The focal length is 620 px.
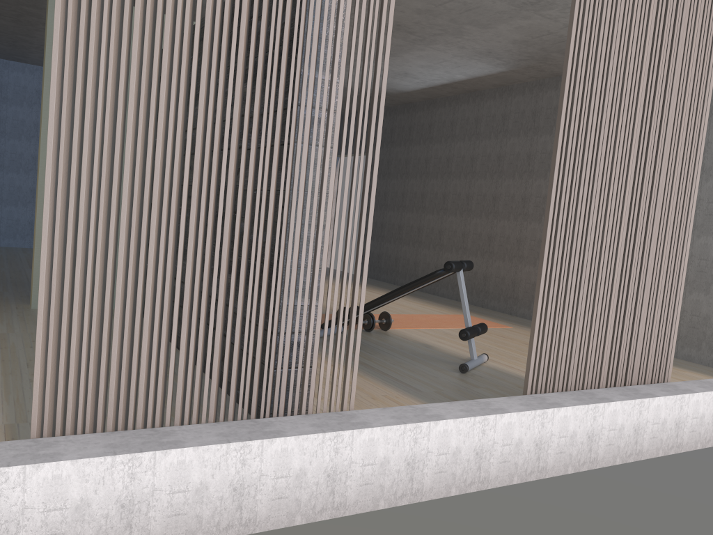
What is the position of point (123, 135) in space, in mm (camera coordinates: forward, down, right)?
(1869, -399, -705)

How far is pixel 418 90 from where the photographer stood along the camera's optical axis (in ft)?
27.4

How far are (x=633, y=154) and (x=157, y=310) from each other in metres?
2.35

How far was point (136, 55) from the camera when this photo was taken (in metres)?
1.82

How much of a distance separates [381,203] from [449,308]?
300 cm

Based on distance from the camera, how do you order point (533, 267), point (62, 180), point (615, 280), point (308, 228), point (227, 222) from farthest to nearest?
point (533, 267) > point (615, 280) > point (308, 228) > point (227, 222) > point (62, 180)

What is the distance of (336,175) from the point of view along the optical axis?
11599 mm

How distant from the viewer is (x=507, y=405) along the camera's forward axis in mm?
2619

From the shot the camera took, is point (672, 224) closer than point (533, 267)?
Yes

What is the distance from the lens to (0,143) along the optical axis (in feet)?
30.2

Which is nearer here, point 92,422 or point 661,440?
point 92,422

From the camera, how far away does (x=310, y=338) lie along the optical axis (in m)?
2.24

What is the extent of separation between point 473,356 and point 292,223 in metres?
2.60

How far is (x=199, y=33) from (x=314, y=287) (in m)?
0.92

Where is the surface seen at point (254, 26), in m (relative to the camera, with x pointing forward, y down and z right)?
(1.99, -0.78, -0.33)

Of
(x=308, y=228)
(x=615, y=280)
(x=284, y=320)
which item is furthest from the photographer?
(x=615, y=280)

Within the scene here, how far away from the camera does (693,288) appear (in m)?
5.49

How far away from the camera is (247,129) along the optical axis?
2034 mm

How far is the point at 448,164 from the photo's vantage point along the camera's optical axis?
27.9 ft

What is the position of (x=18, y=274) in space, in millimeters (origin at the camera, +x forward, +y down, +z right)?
(6688, 79, -3661)

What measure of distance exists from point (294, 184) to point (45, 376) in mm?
983

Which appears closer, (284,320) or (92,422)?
(92,422)

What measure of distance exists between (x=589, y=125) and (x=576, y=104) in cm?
13
